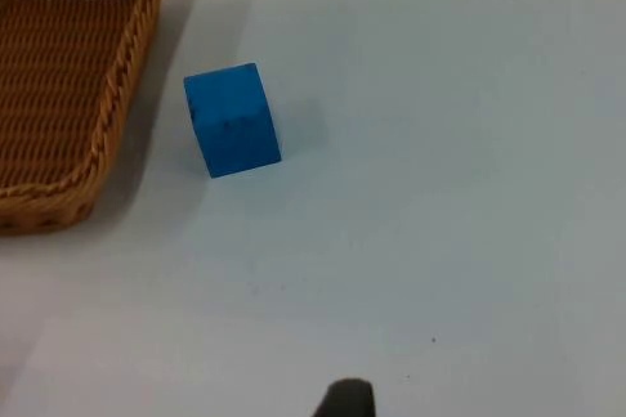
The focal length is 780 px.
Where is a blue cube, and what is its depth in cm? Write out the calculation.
Location: (232, 121)
Edge pixels: (219, 70), (244, 170)
Size in the image = √((244 - 219)² + (170 - 70)²) = 103 px
Physical size ≈ 6.8 cm
Depth = focal length · physical size / size in the image = 780 · 6.8 / 103 = 51.5 cm
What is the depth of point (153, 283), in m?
0.48
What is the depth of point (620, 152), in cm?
53.2
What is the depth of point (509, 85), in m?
0.58
